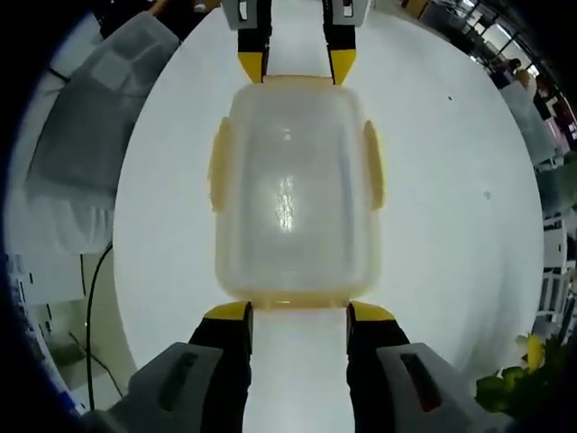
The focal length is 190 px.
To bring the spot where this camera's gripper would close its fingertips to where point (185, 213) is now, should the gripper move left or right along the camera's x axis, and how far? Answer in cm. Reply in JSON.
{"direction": "left", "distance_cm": 13.4}

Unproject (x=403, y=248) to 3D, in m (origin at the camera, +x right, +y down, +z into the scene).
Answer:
(0.120, 0.033, 0.189)

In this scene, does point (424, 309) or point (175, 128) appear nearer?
point (424, 309)

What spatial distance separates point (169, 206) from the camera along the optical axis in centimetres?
18.7

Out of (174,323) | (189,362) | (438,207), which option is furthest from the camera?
(438,207)

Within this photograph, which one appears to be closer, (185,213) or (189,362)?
(189,362)

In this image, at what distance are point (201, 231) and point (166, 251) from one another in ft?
0.177

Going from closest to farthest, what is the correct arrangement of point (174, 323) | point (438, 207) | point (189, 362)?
point (189, 362)
point (174, 323)
point (438, 207)

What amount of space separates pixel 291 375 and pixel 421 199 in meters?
0.259

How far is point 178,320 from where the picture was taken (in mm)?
168

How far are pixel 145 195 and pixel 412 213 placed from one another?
0.330 metres

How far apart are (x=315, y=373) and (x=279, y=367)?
41 millimetres

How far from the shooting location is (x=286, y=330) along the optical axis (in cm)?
17.2

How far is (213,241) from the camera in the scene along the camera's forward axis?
18.3 cm

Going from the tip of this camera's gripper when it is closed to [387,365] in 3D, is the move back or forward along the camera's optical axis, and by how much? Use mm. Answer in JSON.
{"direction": "back", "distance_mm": 82}

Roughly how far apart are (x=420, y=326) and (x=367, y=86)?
34.1cm

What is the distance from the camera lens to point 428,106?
224mm

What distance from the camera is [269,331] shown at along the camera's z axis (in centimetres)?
17.2

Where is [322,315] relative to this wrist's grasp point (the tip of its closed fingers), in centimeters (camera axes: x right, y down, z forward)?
(1.5, 4.2, 4.8)

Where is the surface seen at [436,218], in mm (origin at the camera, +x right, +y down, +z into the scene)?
(179, -1, 195)

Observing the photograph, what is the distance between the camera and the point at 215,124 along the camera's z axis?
0.203 metres

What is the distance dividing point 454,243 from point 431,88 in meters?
0.295

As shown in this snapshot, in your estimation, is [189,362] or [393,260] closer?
[189,362]

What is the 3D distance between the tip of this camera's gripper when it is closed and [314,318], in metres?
0.066

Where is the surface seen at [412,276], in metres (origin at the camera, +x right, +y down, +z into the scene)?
(0.134, 0.066, 0.184)

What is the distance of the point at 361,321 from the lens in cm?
8.1

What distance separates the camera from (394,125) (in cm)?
21.2
